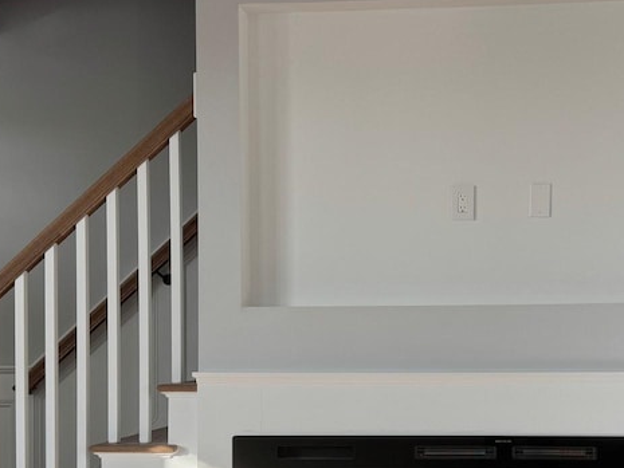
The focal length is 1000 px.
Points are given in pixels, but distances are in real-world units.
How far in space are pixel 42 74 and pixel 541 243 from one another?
92.8 inches

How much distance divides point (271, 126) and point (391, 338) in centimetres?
80

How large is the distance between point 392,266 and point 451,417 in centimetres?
56

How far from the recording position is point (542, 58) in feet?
10.3

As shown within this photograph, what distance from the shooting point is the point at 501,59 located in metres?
3.17

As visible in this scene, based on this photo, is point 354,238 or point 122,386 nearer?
point 354,238

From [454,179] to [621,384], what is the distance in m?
0.84

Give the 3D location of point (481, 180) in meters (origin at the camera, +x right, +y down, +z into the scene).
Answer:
(0.53, -0.17, 3.13)

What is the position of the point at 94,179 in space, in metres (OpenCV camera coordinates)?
(-0.89, -0.22, 4.31)

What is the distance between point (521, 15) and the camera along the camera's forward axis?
10.4 feet

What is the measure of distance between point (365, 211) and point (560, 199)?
0.62m

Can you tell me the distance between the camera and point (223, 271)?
10.2 ft

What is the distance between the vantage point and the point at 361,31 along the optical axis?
3.26m

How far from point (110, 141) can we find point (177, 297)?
1301 mm

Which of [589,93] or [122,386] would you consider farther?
[122,386]

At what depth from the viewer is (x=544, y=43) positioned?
3151mm

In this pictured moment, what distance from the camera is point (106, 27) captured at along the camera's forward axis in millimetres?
4352

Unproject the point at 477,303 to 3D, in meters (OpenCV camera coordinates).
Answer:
(0.52, 0.22, 3.11)

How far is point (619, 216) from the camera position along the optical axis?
3028mm

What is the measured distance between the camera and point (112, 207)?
3230mm

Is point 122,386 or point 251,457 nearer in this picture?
point 251,457
